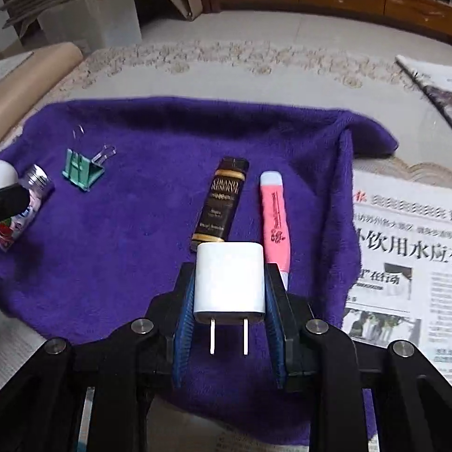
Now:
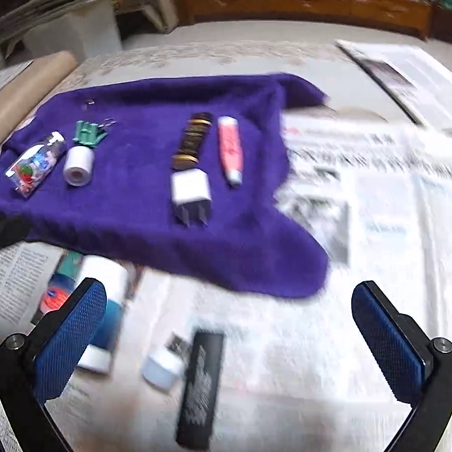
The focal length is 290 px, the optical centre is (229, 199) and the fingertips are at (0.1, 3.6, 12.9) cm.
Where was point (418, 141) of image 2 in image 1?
out of view
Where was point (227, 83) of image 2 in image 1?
[271, 116]
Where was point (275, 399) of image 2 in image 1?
out of view
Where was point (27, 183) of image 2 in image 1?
[5, 236]
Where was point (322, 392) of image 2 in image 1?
out of view
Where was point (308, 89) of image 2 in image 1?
[380, 135]
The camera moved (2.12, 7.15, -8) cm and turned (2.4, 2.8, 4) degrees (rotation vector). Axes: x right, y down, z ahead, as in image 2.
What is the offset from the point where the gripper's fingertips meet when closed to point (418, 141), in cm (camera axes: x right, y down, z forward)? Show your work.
In image 1: out of view, so can't triangulate
Depth ~ 25.4 cm
Right of the camera ~ 20.1 cm
Down from the camera ~ -6.1 cm
From the fingertips = (right, down, depth) - fingertips = (20.1, -6.1, 25.4) - (0.1, 3.6, 12.9) = (20.0, -9.7, 12.5) cm
Would the fingertips close on that exact spot? no
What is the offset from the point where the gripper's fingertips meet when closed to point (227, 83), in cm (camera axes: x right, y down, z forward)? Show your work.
In image 1: (271, 116)
Lens distortion: too large to triangulate
Depth ~ 31.0 cm
Right of the camera ~ -0.2 cm
Down from the camera ~ -13.1 cm
From the fingertips = (right, down, depth) - fingertips = (-0.2, -13.1, 31.0) - (0.1, 3.6, 12.9) = (-0.3, -16.7, 18.1) cm
Would the fingertips close on that exact spot? no
